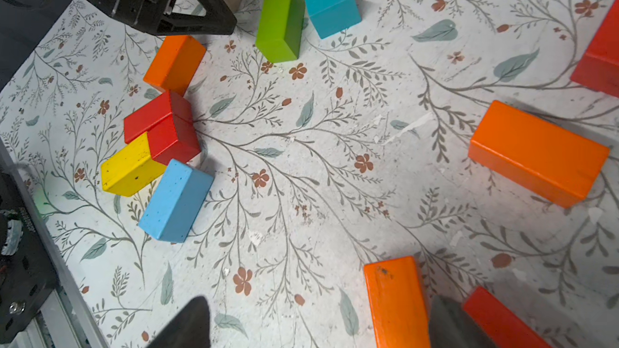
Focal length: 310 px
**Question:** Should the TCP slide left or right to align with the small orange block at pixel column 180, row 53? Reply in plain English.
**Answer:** Looks like left.

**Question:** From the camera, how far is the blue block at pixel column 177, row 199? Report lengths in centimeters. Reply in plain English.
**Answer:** 25.1 centimeters from the camera.

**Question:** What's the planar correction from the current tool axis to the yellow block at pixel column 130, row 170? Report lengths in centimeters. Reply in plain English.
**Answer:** The sideways and vertical offset from the gripper's axis to the yellow block at pixel column 130, row 170 is 17.5 centimeters to the left and 6.3 centimeters down.

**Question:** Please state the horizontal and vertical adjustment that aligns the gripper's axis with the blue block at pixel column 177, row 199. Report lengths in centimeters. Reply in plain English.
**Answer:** The sideways and vertical offset from the gripper's axis to the blue block at pixel column 177, row 199 is 11.8 centimeters to the left and 6.6 centimeters down.

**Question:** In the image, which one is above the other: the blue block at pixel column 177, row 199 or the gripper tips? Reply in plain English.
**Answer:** The blue block at pixel column 177, row 199 appears above the gripper tips in the image.

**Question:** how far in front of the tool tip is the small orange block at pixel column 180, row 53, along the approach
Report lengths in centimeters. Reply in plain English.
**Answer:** Roughly 25.4 centimeters.

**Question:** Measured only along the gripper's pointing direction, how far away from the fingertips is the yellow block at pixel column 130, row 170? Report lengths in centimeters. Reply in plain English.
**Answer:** Still 17.5 centimeters.

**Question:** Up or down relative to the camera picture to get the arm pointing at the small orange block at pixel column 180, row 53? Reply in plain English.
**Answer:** Up, in the image.

